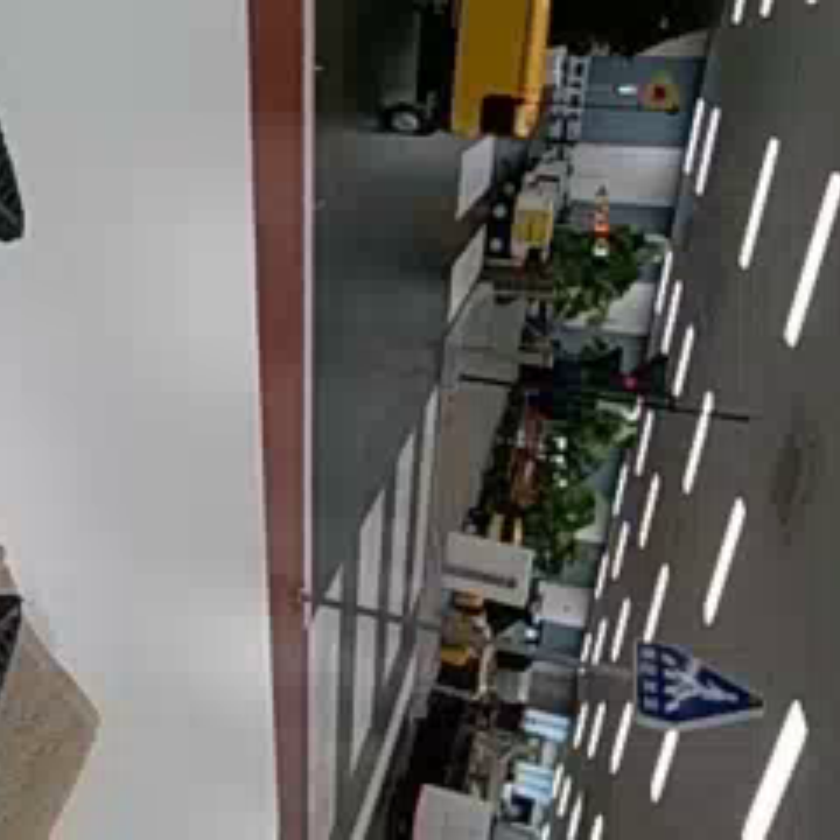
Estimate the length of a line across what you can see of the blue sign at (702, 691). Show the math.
Actual size: about 52.0 cm
Edge pixels: (637, 683), (762, 699)
Apparent size = sqrt((762 - 637)^2 + (699 - 683)^2) = 126 px
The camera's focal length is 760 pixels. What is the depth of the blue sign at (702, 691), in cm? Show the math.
Distance from the camera = focal length * actual size / apparent size = 760 * 52.0 / 126 = 313.7 cm
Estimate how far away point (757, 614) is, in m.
5.564
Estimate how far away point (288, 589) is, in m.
3.669
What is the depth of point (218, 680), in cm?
66.7
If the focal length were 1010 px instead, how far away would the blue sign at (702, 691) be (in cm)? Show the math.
Distance from the camera = focal length * actual size / apparent size = 1010 * 52.0 / 126 = 416.8 cm
